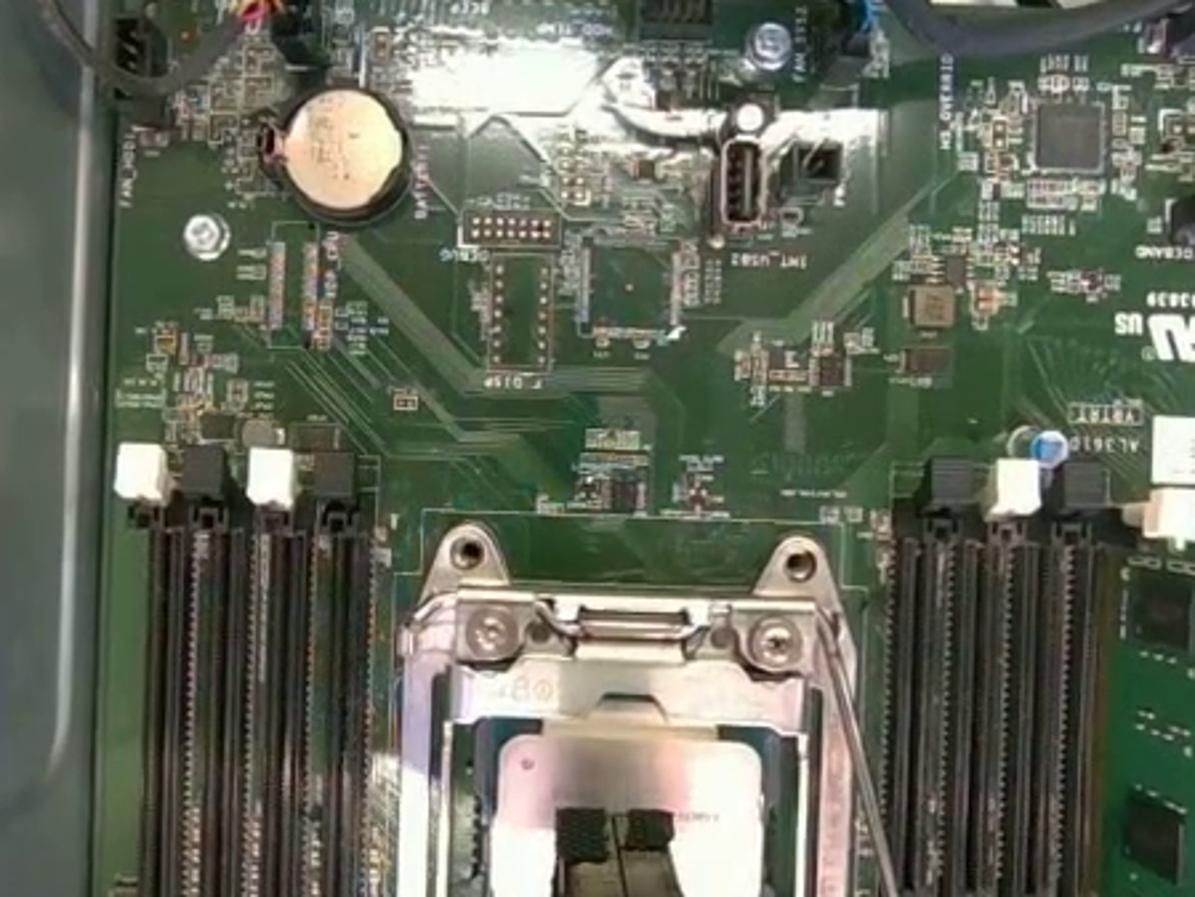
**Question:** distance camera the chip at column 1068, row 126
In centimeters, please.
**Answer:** 17.9 centimeters.

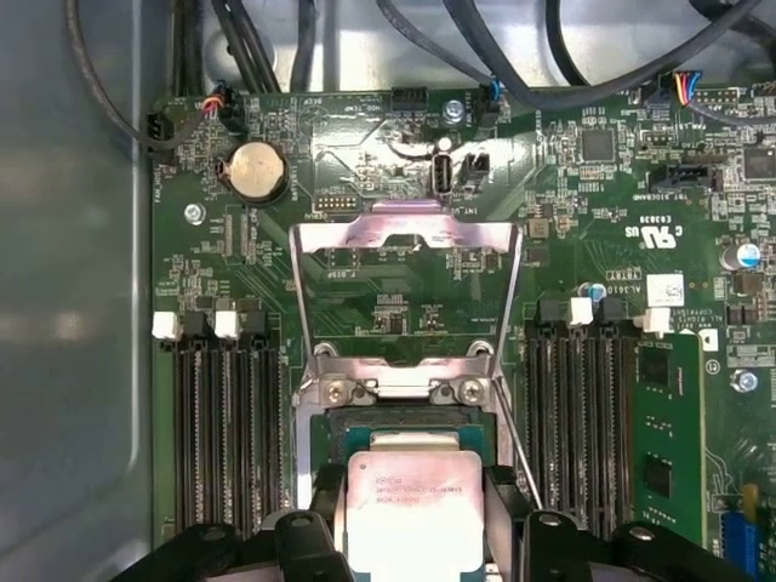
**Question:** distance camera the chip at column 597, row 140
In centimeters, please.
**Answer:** 17.2 centimeters.

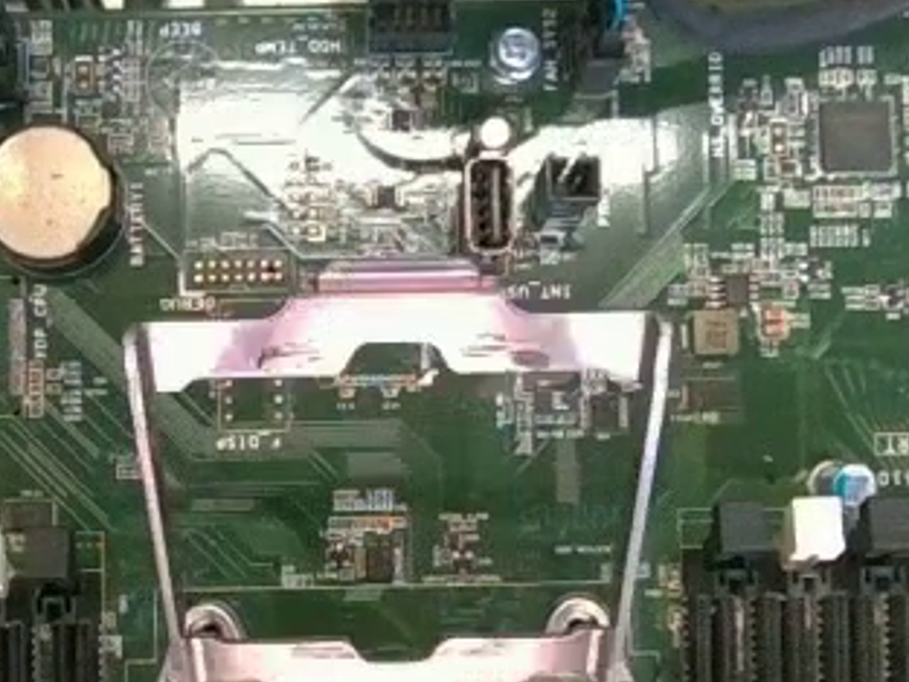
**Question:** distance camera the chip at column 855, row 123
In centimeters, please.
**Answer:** 17.5 centimeters.

